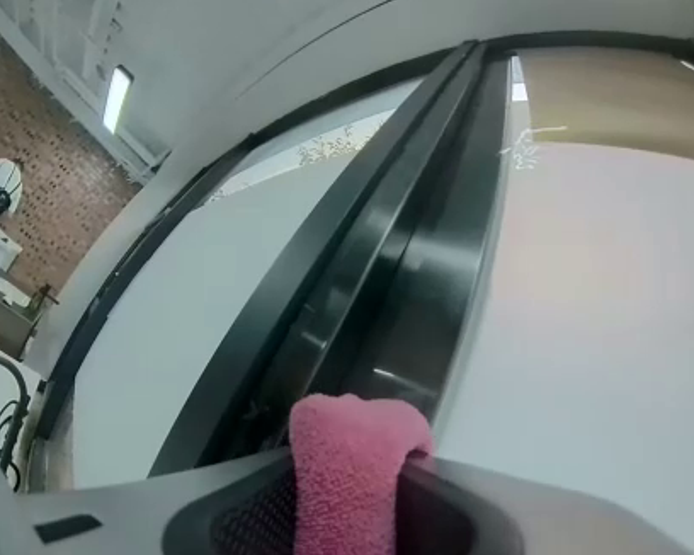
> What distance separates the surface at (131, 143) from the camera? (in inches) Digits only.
97.2
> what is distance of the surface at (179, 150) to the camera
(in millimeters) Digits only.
2473
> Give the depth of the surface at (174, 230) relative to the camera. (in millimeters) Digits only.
1435
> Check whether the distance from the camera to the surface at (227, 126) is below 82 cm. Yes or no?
No
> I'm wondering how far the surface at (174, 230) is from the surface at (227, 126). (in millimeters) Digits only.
1090
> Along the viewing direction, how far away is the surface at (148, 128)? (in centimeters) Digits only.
237.3
